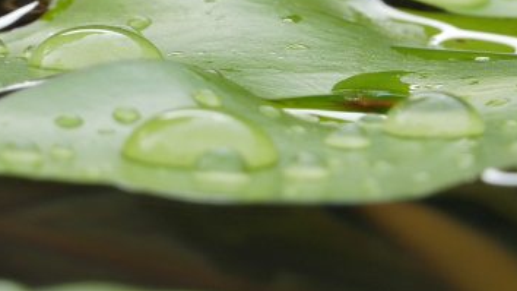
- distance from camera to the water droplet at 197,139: 0.150 m
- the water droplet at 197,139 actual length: 0.011 m
